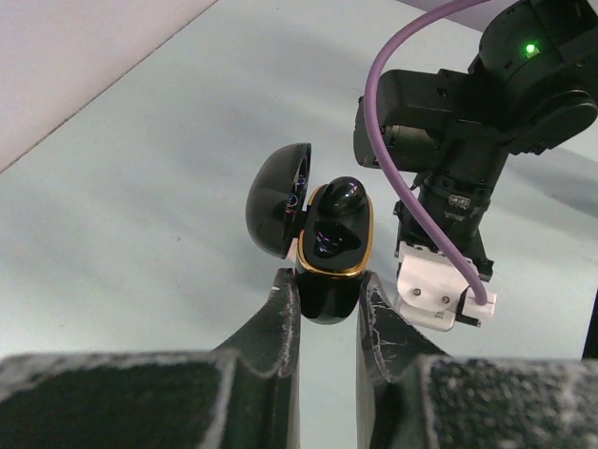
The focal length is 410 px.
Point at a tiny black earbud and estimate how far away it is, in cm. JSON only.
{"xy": [344, 199], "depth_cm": 13.0}
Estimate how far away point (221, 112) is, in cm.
57.8
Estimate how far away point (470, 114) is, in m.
0.272
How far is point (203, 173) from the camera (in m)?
0.525
